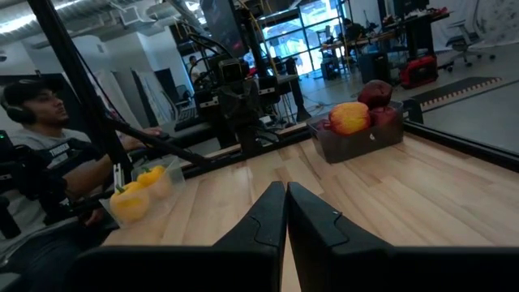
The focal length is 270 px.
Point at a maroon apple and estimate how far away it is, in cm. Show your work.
Location: (375, 93)
Endpoints: (364, 87), (388, 102)
Span in pixels = sqrt((388 - 364)^2 + (102 - 87)^2) = 28 px
True span: about 6.2 cm
Depth = focal length * true span / span in pixels = 270 * 6.2 / 28 = 59.8 cm
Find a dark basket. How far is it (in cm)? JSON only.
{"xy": [339, 148], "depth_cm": 56.4}
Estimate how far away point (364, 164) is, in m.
0.534
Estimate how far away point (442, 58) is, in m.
4.358
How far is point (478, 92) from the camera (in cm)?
302.9
